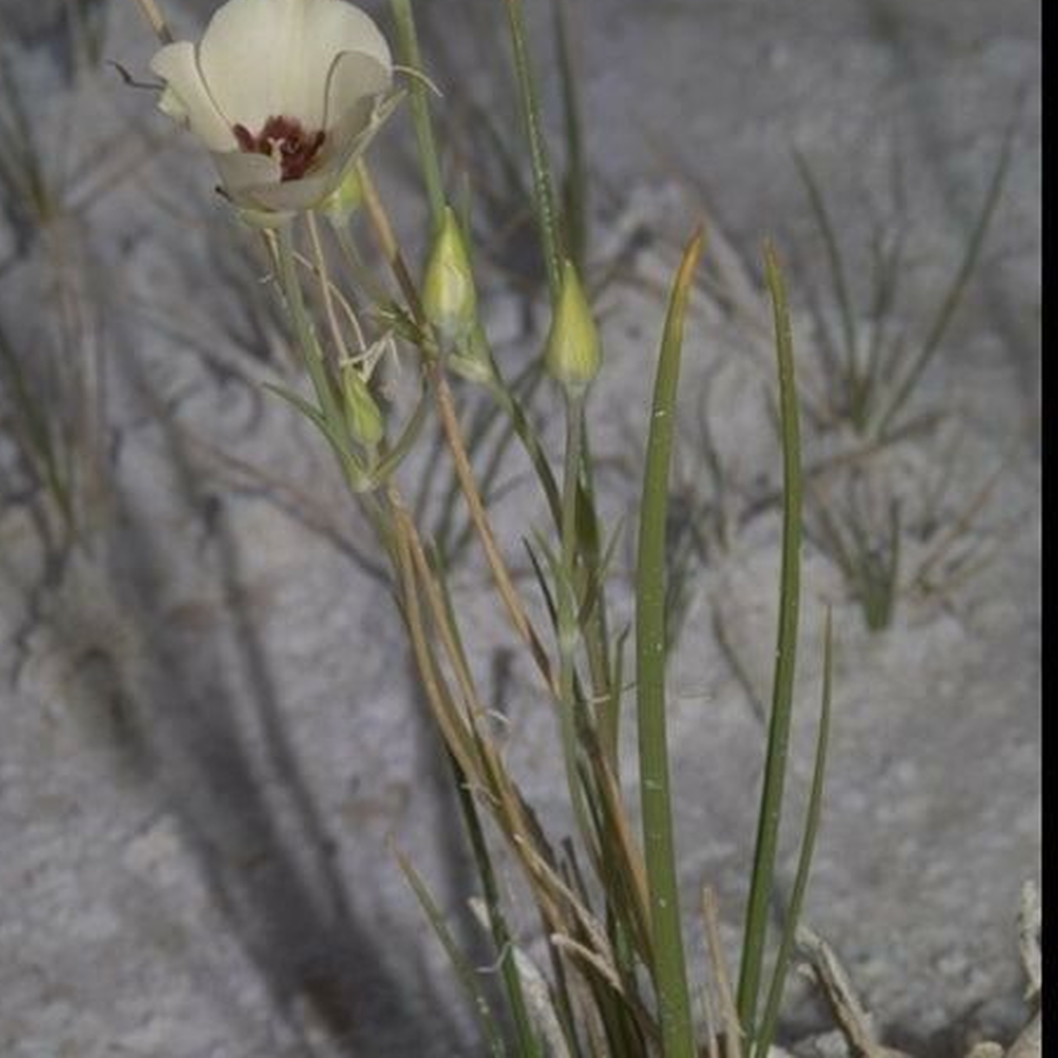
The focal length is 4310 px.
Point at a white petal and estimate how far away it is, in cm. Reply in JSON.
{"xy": [281, 53], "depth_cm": 73.3}
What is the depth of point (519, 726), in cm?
106.6
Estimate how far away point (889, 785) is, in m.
1.03
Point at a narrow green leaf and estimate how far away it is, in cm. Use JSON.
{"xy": [785, 663], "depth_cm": 77.0}
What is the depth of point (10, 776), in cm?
107.5
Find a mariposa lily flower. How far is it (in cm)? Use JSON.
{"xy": [281, 95], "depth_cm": 73.3}
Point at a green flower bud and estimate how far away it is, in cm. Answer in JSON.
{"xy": [448, 283], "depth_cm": 72.2}
